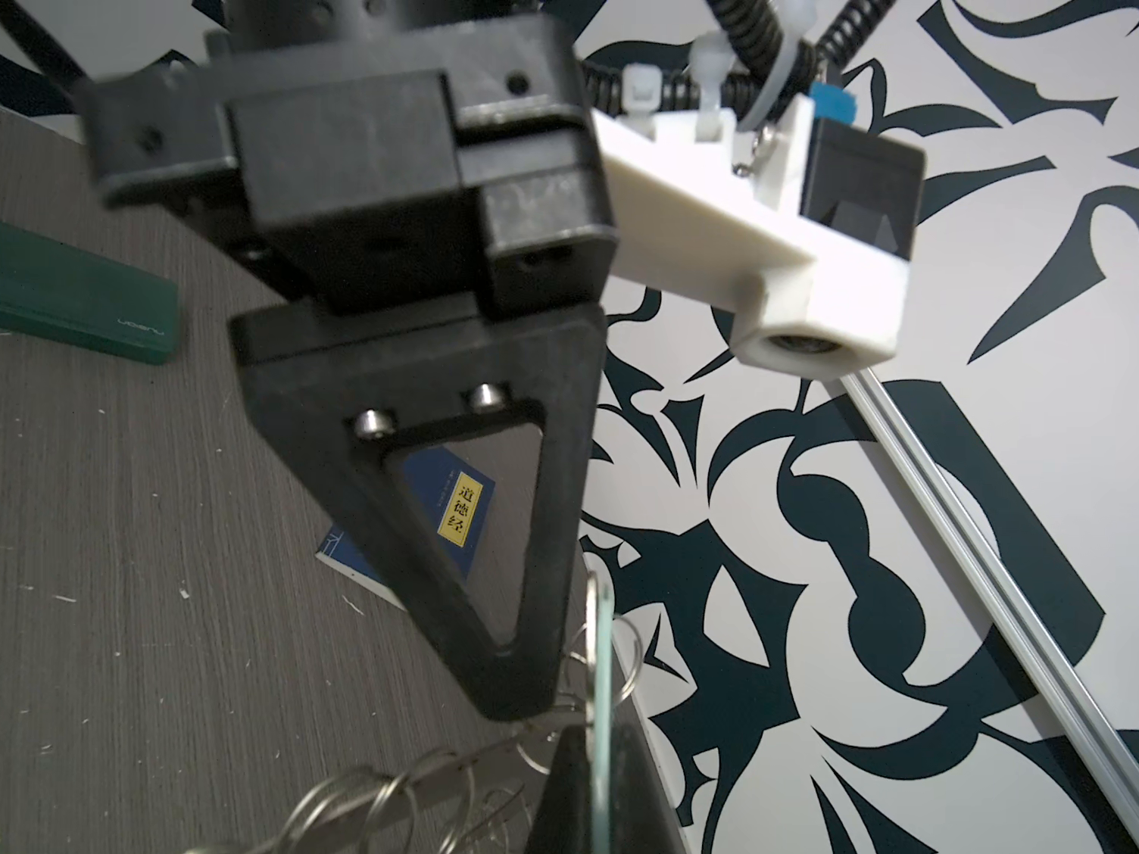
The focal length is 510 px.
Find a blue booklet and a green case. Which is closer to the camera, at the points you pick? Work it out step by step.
Blue booklet: pixel (451, 512), depth ≈ 54.7 cm
Green case: pixel (22, 263), depth ≈ 35.5 cm
Depths: 35.5 < 54.7
Closer: green case
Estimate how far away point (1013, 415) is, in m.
0.47
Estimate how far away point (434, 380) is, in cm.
9.6
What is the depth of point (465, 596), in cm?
10.9
